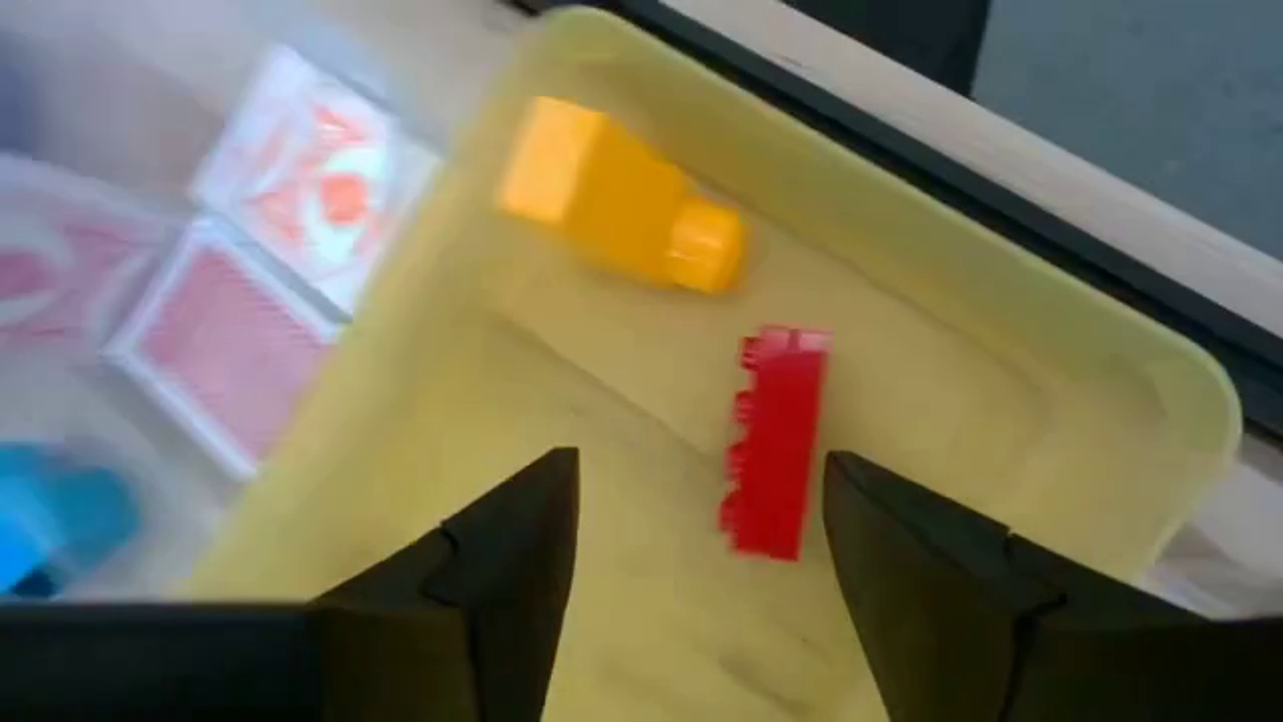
1. To pick up the red block at (774, 442), how wide is it across (centimeters)? Number only.
2.1
2. how long is the thing, the red block at (774, 442)
[centimeters] Number only.
6.2
3. How far does the camera sit from the orange block at (616, 197) (centimeters)? Number only.
17.2
4. Please determine how far apart the yellow bin at (1043, 382) and the red block at (774, 442) are. [centimeters] Number only.
8.3
